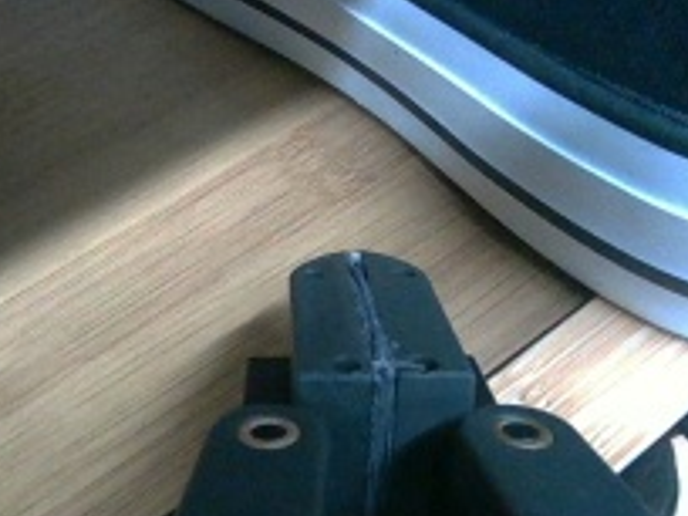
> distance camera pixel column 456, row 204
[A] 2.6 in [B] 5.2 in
B
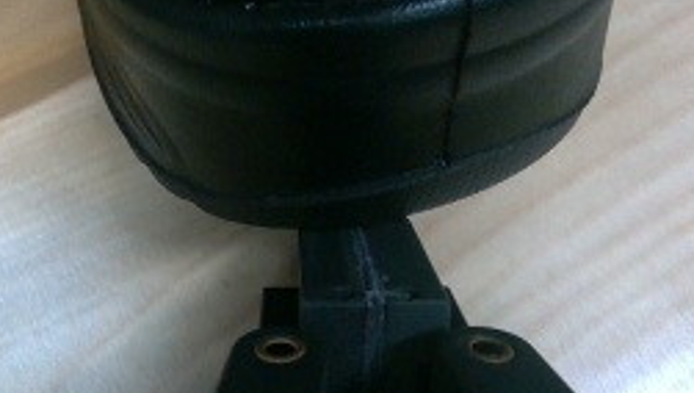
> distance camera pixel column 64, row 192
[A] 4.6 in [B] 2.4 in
A
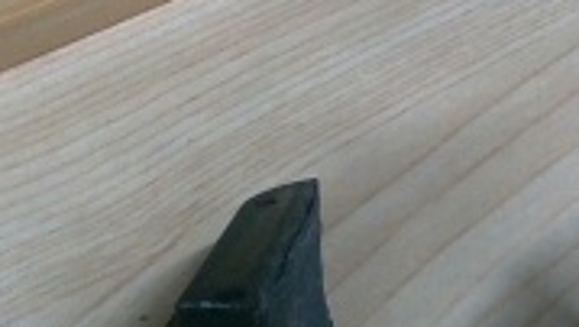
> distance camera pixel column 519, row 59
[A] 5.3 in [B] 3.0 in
A
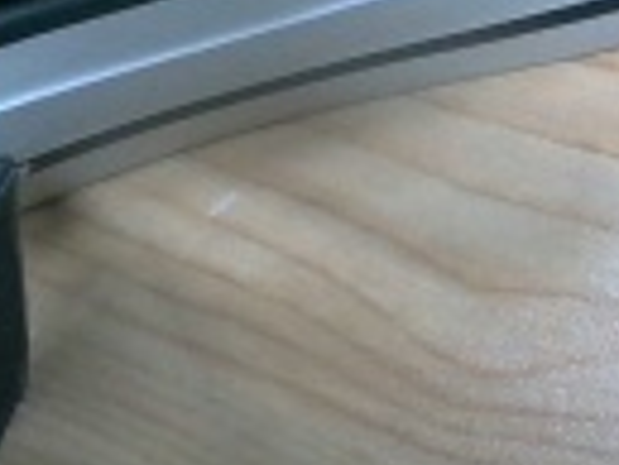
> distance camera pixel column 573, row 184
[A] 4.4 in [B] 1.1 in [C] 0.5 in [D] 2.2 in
A
